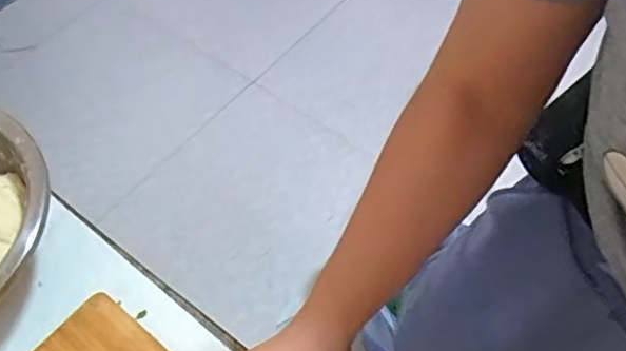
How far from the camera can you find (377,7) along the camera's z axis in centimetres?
197.1

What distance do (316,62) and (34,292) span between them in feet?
4.299

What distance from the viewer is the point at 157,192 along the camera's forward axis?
1480mm

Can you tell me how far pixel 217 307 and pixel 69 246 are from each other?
0.711 metres

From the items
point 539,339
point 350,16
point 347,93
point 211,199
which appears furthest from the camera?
point 350,16

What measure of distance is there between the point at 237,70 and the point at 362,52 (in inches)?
15.47

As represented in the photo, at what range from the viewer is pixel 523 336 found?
1.642 ft

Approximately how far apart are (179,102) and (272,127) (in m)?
0.265

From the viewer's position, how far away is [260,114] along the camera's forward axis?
1.655m

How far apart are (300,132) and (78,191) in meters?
0.609

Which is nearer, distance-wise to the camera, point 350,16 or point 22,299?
point 22,299

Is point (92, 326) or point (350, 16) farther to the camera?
point (350, 16)

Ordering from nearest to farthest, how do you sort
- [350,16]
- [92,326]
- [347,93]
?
1. [92,326]
2. [347,93]
3. [350,16]

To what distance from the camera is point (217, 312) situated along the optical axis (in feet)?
4.240

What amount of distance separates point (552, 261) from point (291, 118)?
1.236m

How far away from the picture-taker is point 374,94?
1.766 meters

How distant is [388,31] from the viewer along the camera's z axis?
1930 millimetres

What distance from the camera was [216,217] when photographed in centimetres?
145.2

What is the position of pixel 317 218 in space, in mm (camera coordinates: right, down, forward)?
(4, 105, 1483)

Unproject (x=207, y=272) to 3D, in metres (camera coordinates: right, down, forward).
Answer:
(-0.246, 0.222, 1.358)

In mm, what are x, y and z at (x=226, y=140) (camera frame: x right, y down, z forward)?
(-236, -92, 1587)

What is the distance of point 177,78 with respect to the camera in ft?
5.559

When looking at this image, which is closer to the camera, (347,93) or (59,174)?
(59,174)
